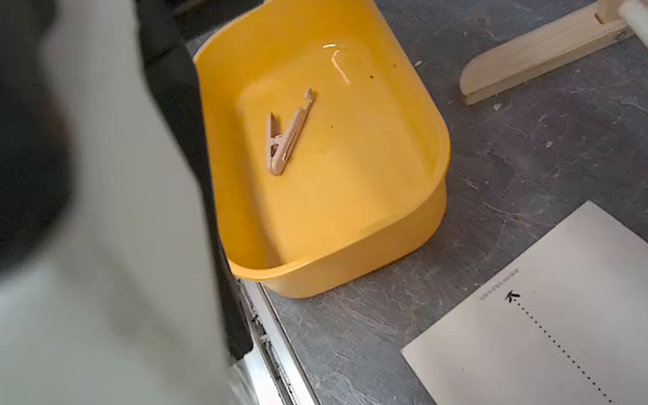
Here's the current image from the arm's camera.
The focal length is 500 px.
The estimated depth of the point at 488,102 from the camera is 38.2 centimetres.
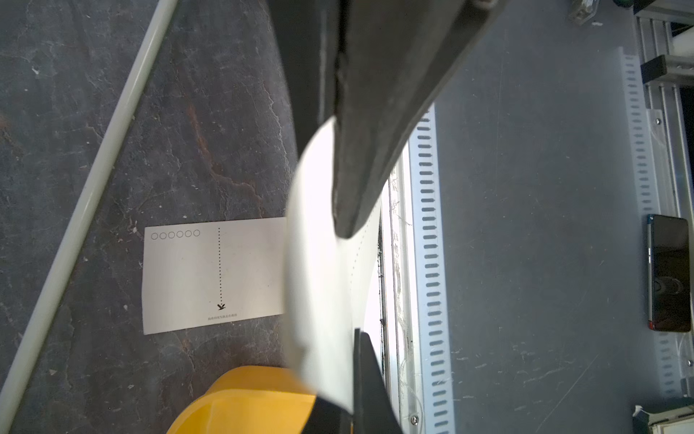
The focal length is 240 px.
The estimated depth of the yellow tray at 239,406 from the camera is 25.1 centimetres.
